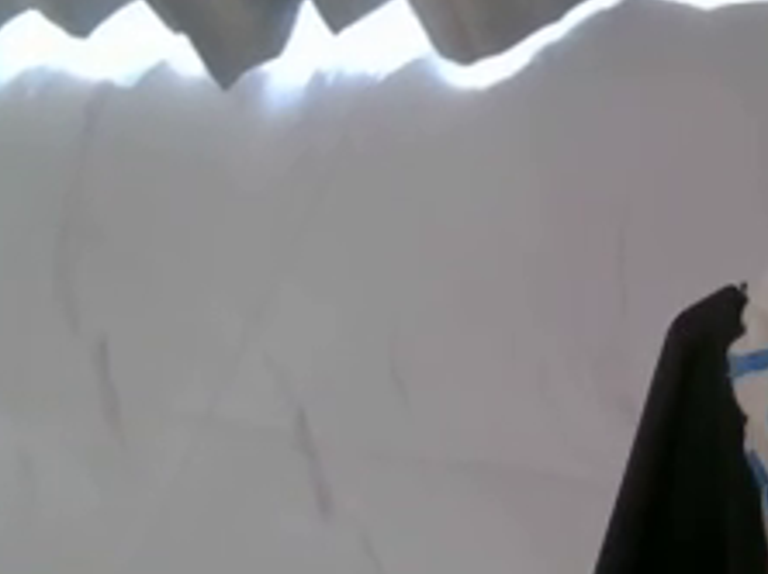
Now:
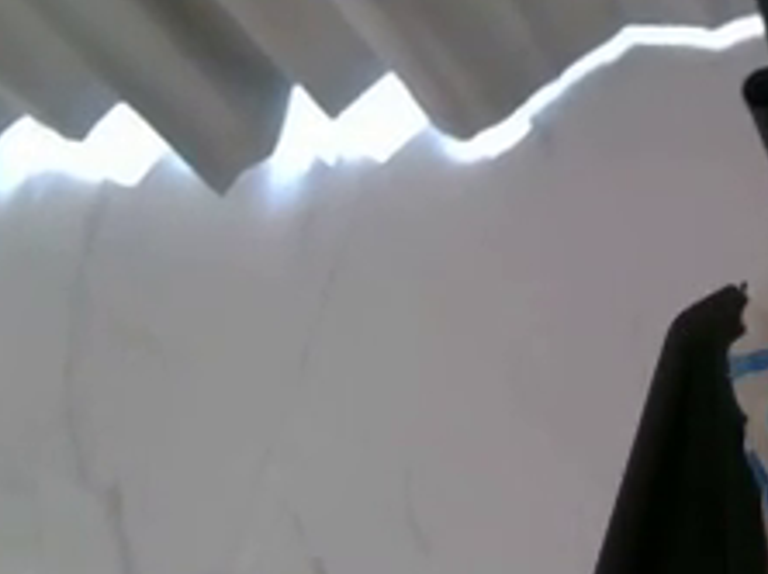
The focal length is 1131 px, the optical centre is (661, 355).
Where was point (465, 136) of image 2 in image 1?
[464, 62]
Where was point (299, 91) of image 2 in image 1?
[308, 4]
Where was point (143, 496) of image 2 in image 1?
[130, 355]
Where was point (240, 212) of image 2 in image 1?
[238, 113]
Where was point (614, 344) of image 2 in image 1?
[597, 238]
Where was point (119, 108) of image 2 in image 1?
[130, 6]
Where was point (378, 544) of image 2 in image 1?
[360, 404]
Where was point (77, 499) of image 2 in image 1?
[63, 357]
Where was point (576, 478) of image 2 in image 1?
[554, 353]
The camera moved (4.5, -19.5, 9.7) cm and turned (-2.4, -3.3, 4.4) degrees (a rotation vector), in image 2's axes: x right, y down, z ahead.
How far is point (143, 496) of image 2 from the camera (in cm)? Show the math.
In image 1: (130, 355)
Lens distortion: small
With the camera's turn undone = (130, 355) rotated by (2.4, 3.3, -4.4) degrees = (207, 346)
Parallax in y = 346 - 496 = -150 px
Pixels from centre = 346 - 355 = -9 px
Depth = (focal length * move down - pixels from centre * move ahead) / parallax = (1131 * (-19.5) - (-9) * 9.7) / (-150) = (-22054.5 - (-87.3)) / (-150) = -21967.2 / (-150) = 146.4 cm
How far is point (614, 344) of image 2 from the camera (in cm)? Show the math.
In image 1: (597, 238)
Lens distortion: small
With the camera's turn undone = (597, 238) rotated by (2.4, 3.3, -4.4) degrees = (651, 193)
Parallax in y = 193 - 344 = -151 px
Pixels from centre = 193 - 355 = -162 px
Depth = (focal length * move down - pixels from centre * move ahead) / parallax = (1131 * (-19.5) - (-162) * 9.7) / (-151) = (-22054.5 - (-1571.4)) / (-151) = -20483.1 / (-151) = 135.6 cm
